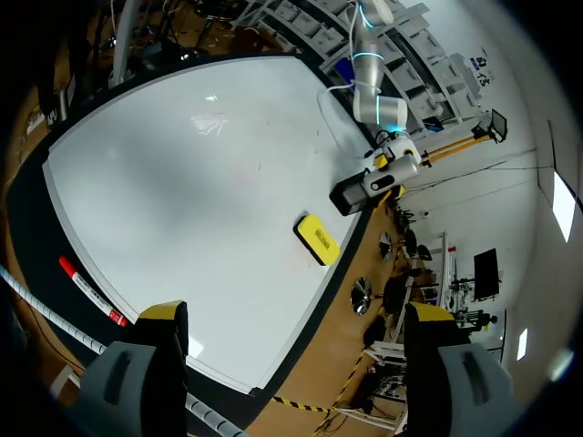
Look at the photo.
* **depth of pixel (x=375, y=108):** 42.6 cm
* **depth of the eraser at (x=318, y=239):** 37.5 cm
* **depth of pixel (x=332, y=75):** 167.4 cm
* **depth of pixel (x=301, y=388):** 108.5 cm
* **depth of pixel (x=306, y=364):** 117.6 cm
